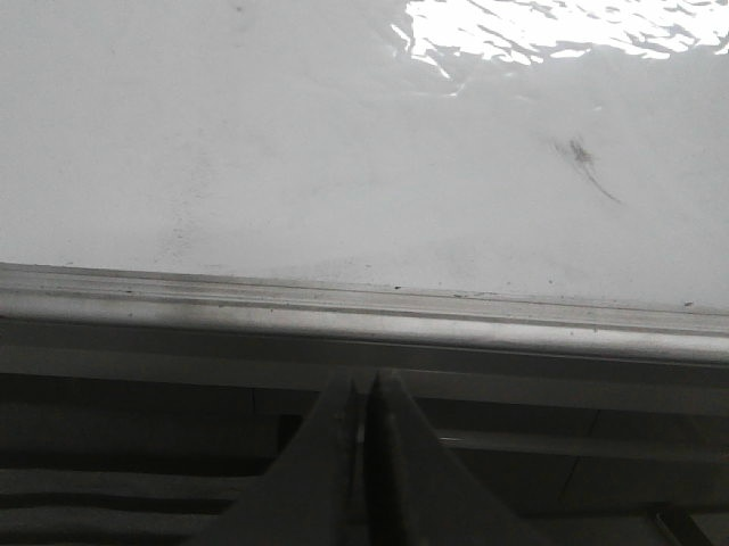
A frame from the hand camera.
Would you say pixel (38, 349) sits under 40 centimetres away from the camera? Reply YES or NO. YES.
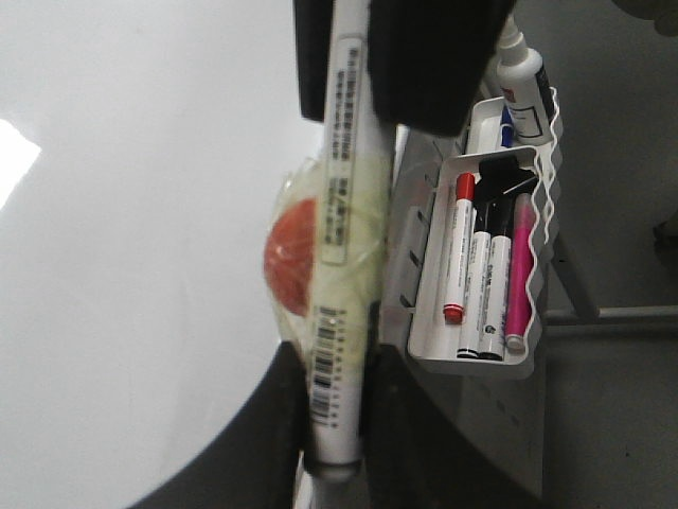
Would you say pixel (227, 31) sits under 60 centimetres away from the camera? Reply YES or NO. YES.
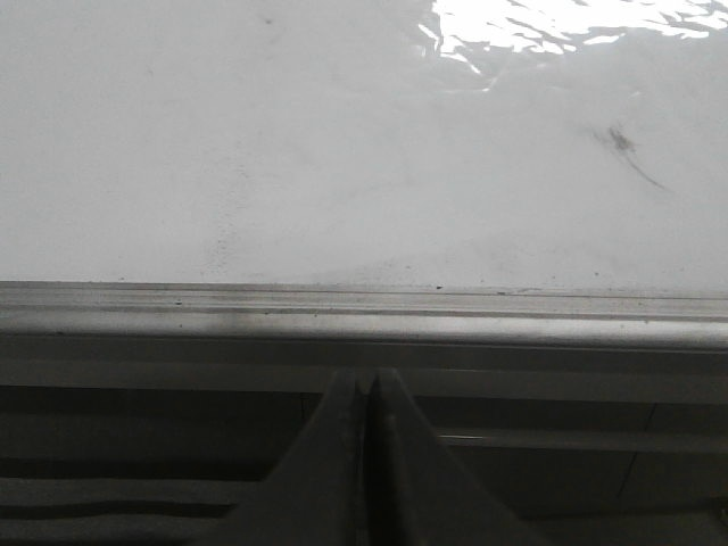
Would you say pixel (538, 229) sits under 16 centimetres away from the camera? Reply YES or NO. NO.
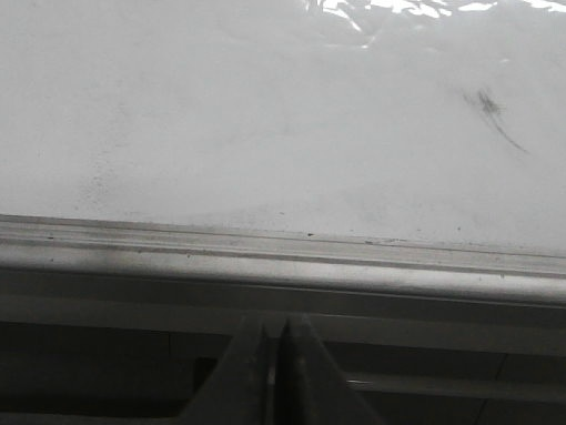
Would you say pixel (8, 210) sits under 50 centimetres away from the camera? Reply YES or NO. YES.
